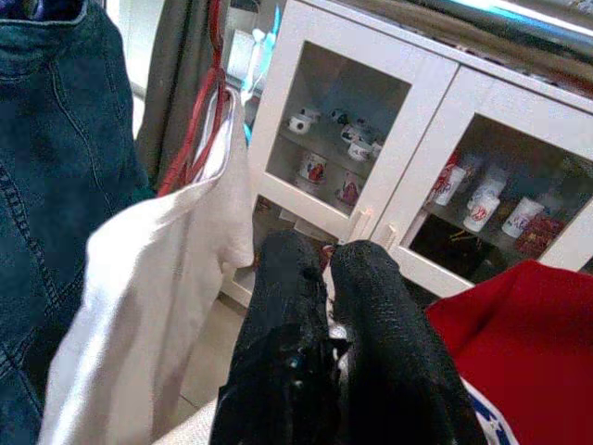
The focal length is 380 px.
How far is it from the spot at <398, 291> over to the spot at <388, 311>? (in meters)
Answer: 0.006
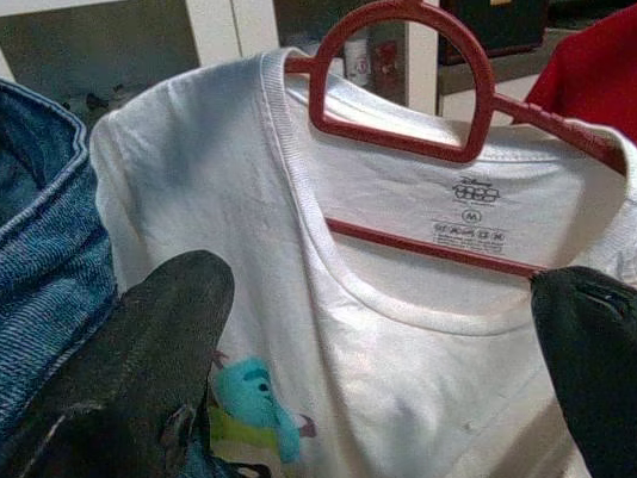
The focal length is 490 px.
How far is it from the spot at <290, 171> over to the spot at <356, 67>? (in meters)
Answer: 0.820
